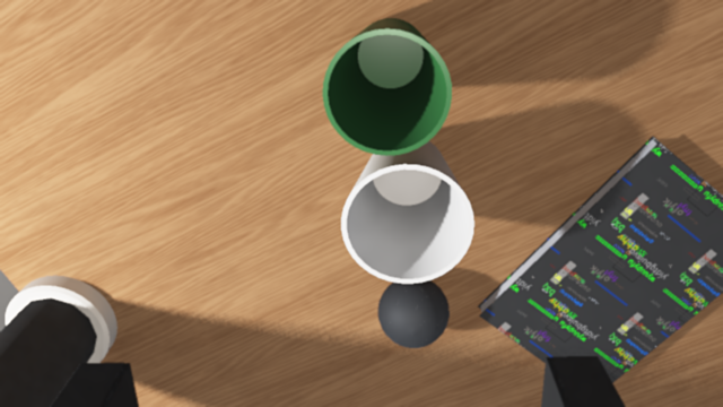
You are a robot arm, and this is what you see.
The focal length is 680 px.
Determine the distance from point <401, 367> to the book at <619, 267>. Round it. Around 8 inches, point to point.
Estimate the distance from the camera to the book at <619, 267>. Round it. About 21 inches from the camera.
Is the cup at <388, 89> less than 40 inches from the camera? Yes
What's the camera's distance to the ball at <414, 313>? Round it. 20 inches.
